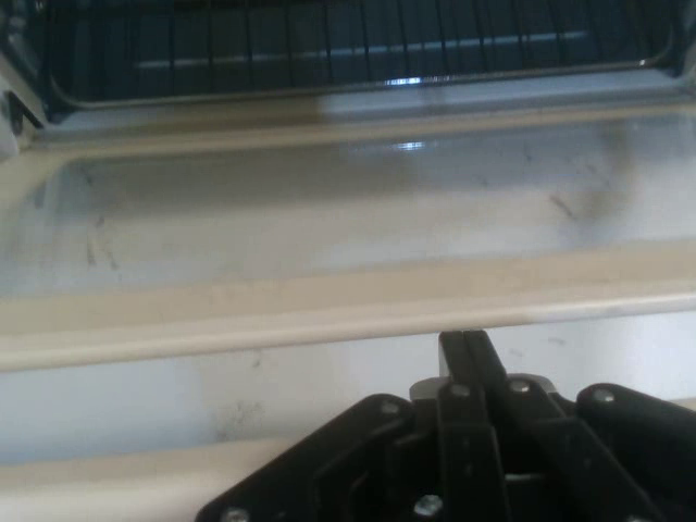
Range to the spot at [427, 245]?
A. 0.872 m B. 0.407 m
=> B
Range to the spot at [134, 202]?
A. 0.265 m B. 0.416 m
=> B
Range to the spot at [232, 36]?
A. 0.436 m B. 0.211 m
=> A
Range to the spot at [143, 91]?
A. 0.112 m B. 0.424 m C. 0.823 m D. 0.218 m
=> B
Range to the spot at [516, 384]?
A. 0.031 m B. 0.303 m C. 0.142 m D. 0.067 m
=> C
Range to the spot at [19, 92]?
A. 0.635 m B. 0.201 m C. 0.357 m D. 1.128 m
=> C
